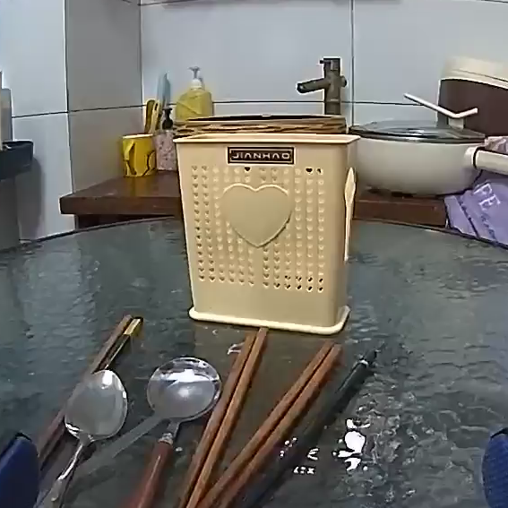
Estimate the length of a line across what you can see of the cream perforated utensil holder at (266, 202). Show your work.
True size ≈ 13.4 cm
Opposite edges: (185, 230), (348, 234)
Size in pixels = √((348 − 185)² + (234 − 230)²) = 163 px
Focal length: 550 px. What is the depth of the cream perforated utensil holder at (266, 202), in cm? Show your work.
Distance = focal length × true size ÷ size in pixels = 550 × 13.4 ÷ 163 = 45.2 cm
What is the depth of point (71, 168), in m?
1.184
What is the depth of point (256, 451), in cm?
29.2
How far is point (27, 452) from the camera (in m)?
0.100
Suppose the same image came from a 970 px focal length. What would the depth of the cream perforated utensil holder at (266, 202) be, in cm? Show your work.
Distance = focal length × true size ÷ size in pixels = 970 × 13.4 ÷ 163 = 79.7 cm
